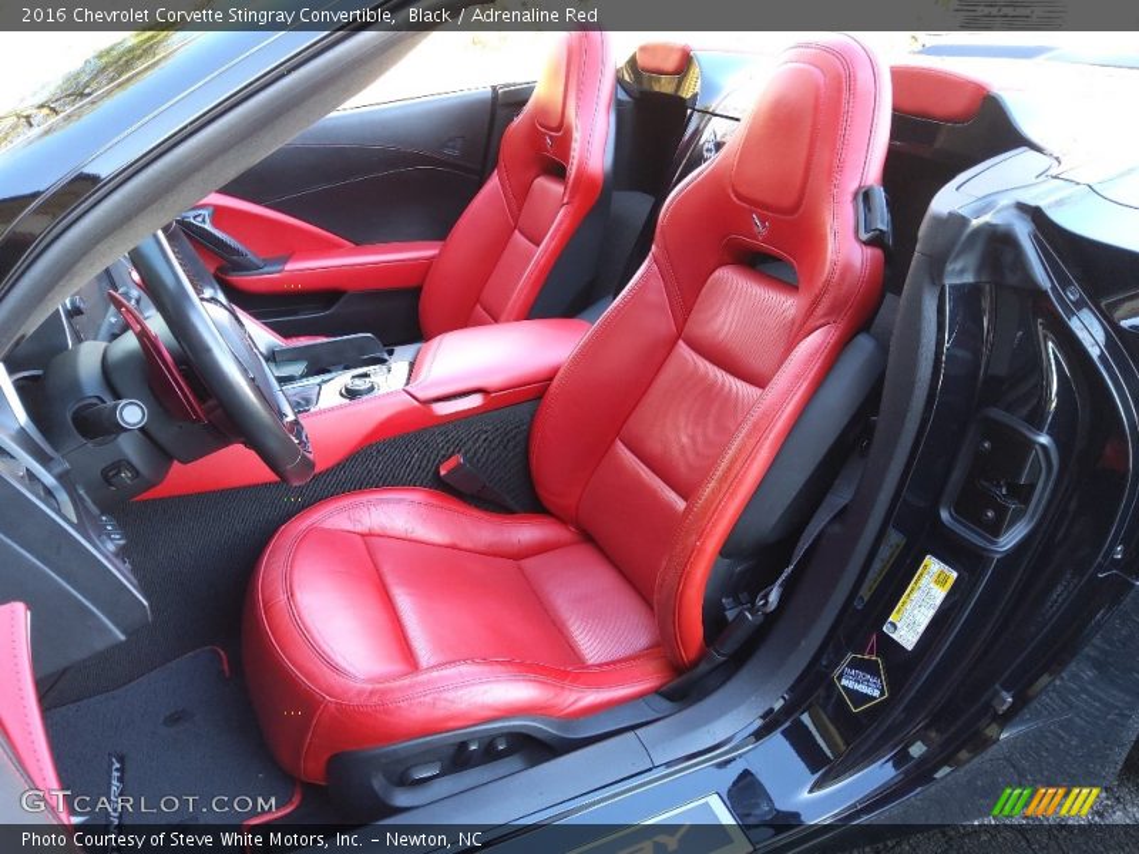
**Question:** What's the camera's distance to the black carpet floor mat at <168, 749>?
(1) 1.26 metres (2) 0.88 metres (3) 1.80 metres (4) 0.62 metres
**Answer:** (3)

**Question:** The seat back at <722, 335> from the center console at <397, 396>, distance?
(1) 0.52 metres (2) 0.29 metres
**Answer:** (1)

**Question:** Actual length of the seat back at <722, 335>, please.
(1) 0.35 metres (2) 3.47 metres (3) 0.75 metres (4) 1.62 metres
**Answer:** (3)

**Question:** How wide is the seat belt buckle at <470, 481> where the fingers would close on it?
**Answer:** 0.04 metres

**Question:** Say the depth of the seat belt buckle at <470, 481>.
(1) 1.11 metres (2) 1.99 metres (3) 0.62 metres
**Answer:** (2)

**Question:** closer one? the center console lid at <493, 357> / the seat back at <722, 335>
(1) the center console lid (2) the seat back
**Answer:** (2)

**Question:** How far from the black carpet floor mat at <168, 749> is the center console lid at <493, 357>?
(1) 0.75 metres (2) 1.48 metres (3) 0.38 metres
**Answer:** (1)

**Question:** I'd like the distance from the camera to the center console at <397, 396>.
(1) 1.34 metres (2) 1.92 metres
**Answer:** (2)

